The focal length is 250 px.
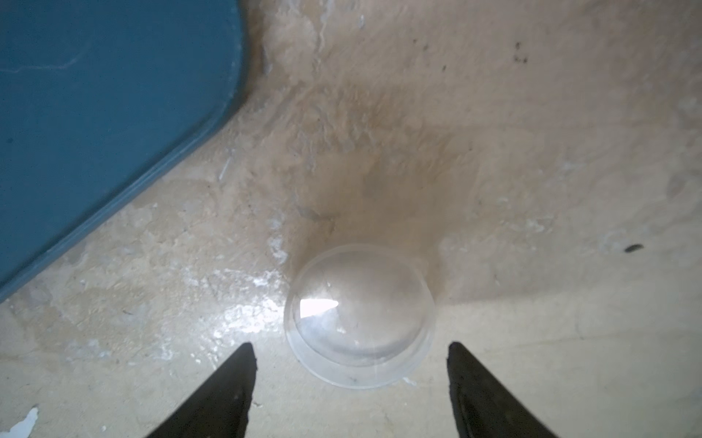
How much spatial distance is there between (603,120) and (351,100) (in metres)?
0.10

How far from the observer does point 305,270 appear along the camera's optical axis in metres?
0.11

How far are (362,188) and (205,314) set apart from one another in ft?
0.31

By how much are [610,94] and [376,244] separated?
10.3 cm

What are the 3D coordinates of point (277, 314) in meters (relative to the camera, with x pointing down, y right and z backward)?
(0.043, -0.035, -0.118)

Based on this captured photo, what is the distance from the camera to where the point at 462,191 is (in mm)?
102

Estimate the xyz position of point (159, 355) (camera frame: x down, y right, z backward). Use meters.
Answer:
(0.066, -0.097, -0.126)

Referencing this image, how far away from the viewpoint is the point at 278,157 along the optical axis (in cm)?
10.0

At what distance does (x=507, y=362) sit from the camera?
0.12 m

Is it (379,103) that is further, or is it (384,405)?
(384,405)

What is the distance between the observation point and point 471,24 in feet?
0.29

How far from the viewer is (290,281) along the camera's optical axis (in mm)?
114

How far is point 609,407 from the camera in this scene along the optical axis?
127mm

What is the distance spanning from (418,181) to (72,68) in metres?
0.14

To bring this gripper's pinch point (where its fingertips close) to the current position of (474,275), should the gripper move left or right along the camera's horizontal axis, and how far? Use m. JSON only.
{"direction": "right", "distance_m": 0.056}

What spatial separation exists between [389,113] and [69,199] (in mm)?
136

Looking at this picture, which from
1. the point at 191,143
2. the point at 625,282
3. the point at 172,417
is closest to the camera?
the point at 172,417

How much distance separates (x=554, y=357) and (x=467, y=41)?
140mm

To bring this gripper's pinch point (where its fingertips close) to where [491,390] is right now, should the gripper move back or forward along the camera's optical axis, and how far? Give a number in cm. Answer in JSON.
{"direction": "back", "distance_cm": 2.6}

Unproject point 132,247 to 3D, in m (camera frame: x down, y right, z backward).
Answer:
(0.013, -0.098, -0.111)

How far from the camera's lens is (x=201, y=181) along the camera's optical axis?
10.3cm

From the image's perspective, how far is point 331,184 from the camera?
0.335 ft

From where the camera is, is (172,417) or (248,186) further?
(248,186)

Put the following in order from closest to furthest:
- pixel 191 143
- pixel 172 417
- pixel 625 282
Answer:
pixel 172 417
pixel 191 143
pixel 625 282

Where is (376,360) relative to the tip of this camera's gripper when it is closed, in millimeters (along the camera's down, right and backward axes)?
(16, 13, -28)

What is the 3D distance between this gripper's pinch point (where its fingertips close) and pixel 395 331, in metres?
0.03

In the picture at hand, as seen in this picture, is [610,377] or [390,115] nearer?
[390,115]
